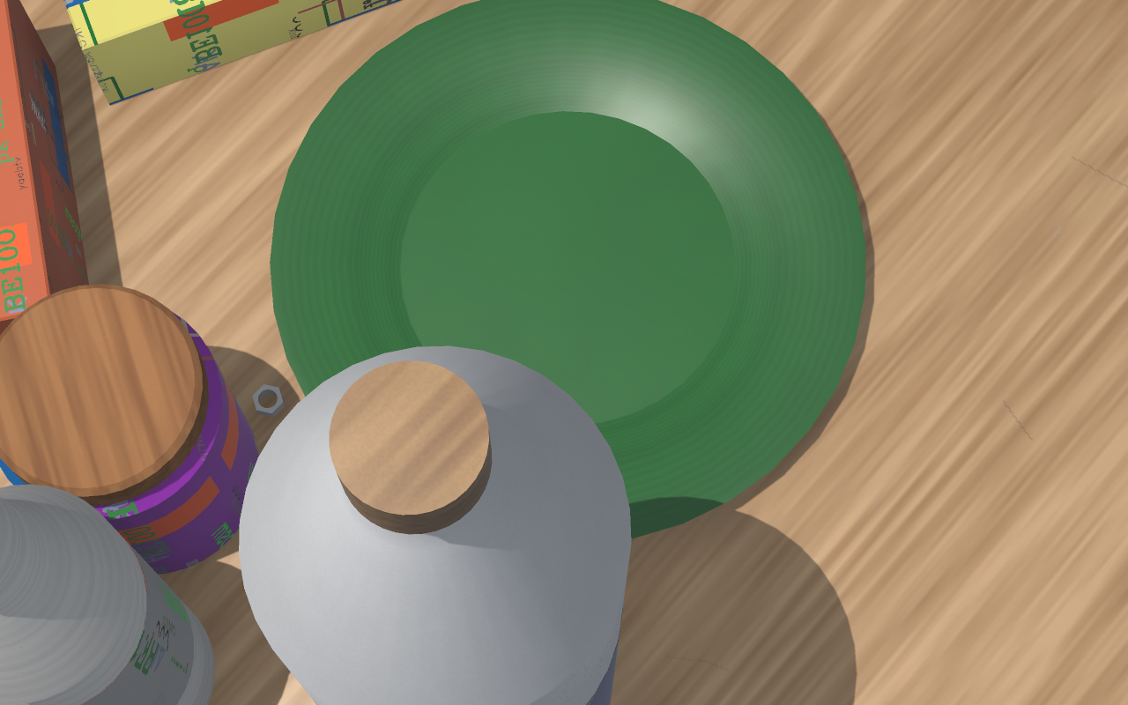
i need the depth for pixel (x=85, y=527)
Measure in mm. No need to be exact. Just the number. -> 536
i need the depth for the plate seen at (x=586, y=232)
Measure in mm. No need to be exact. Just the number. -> 721
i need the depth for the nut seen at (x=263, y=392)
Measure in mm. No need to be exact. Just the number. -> 703
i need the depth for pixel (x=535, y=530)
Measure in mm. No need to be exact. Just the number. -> 416
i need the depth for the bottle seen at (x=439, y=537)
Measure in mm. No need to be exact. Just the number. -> 393
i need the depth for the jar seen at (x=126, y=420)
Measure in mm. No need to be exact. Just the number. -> 594
